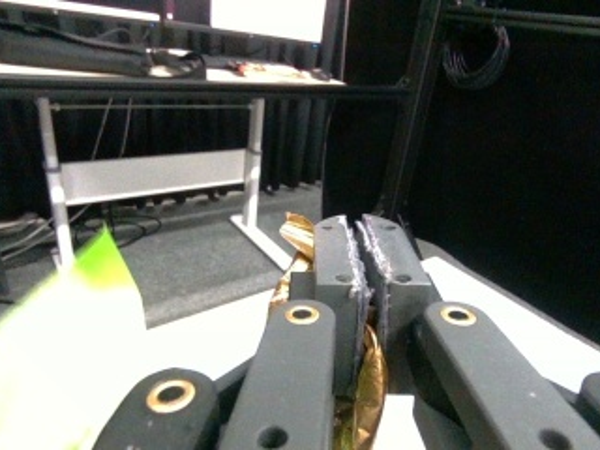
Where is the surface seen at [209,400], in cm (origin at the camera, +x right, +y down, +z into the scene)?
(-1.2, 2.4, 5.6)

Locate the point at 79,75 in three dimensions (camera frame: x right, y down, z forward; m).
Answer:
(-0.460, -0.313, 0.870)

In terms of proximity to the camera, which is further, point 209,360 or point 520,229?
point 520,229

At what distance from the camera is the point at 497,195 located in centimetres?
129.9

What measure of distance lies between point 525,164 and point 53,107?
146.5cm

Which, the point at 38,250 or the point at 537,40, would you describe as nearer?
the point at 537,40

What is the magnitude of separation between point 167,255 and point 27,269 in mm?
483

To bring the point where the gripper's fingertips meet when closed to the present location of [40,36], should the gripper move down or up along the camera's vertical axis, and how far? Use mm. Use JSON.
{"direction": "up", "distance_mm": 415}

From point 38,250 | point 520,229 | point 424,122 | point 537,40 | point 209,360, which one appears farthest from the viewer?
point 38,250

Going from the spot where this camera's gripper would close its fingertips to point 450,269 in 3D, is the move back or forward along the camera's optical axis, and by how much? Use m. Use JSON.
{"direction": "forward", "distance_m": 0.391}

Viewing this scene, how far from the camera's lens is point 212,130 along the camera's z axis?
6.015 feet

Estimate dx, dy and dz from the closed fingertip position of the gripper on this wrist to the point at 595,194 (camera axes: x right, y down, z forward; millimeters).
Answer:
(790, -92, 951)

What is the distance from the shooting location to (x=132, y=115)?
64.01 inches

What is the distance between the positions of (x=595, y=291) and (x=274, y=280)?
41.98 inches

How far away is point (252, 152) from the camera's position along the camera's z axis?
5.663 feet

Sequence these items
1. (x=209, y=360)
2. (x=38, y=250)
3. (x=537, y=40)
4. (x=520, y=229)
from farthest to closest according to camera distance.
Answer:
(x=38, y=250) > (x=520, y=229) > (x=537, y=40) > (x=209, y=360)

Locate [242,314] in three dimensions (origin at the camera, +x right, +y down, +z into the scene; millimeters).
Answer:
(-56, 88, 406)

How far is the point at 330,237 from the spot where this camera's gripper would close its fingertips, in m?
0.011

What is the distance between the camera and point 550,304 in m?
1.226

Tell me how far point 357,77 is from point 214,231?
0.959m

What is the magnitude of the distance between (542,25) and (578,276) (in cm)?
71.0

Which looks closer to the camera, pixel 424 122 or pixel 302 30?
pixel 424 122

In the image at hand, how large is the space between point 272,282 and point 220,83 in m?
0.825

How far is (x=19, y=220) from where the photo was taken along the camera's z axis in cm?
175.1

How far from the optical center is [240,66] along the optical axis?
1.266 m

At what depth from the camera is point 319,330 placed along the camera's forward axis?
0.067m

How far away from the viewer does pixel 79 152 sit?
157.0 centimetres
